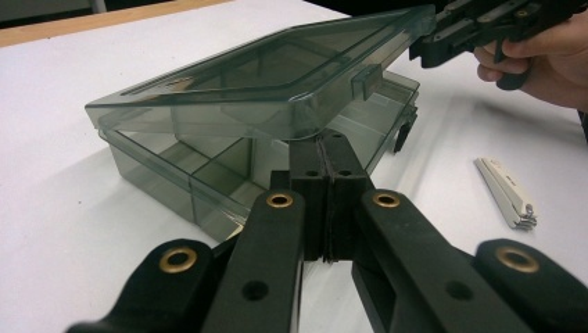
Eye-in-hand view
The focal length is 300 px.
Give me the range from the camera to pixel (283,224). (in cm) about 6.9 cm
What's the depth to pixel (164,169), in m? about 0.142 m
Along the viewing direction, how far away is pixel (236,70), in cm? about 21.9 cm
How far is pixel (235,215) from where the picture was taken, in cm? about 12.6 cm
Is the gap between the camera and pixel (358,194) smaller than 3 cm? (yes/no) no
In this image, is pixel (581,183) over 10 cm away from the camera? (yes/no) yes
